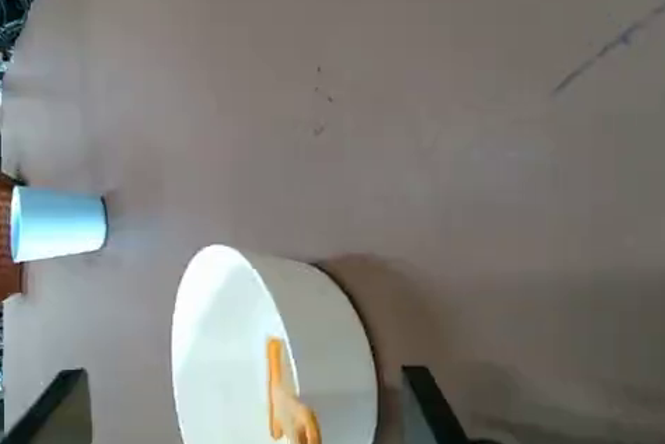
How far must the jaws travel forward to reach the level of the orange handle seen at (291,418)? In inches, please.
1.2 inches.
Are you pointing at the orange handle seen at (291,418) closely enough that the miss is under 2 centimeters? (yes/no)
No.
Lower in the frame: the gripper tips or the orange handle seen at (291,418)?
The orange handle seen at (291,418).
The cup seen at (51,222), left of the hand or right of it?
Left.
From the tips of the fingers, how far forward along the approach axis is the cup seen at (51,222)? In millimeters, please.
362 millimeters.
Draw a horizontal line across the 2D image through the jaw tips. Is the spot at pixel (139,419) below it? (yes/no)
Yes.
